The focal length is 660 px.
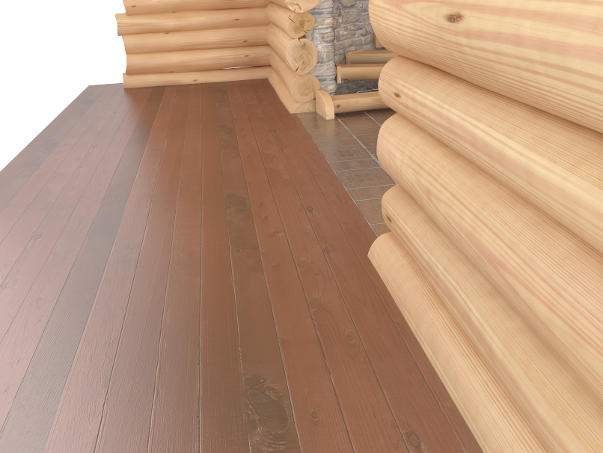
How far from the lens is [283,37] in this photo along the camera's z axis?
8570mm

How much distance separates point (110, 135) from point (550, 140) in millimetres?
6422

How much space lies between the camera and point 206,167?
6.14m

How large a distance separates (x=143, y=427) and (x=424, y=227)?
5.23ft

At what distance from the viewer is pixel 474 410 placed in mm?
2462

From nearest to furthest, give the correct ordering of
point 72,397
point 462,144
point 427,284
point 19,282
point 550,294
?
point 550,294, point 462,144, point 72,397, point 427,284, point 19,282

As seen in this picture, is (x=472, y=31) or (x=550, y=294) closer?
(x=550, y=294)

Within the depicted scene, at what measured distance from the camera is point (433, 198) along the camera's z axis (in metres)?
2.80

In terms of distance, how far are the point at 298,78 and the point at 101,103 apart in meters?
3.24

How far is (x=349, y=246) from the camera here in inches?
165

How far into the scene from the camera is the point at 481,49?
2.17m

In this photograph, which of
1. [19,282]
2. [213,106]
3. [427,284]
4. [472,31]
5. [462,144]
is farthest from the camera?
[213,106]

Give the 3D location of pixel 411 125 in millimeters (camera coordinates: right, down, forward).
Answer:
(569, -523, 3439)

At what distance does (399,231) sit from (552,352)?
154 cm

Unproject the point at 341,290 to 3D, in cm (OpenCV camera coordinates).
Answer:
(22, 35, 363)

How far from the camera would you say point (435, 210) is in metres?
2.76

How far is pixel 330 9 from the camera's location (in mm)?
7893

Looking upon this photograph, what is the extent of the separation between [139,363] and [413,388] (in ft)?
4.12

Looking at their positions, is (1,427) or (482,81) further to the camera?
(1,427)

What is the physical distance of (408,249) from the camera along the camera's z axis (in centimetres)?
345

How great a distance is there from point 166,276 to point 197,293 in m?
0.33

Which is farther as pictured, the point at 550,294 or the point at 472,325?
the point at 472,325

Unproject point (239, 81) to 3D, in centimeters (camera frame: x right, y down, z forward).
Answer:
(-100, -236, 1090)
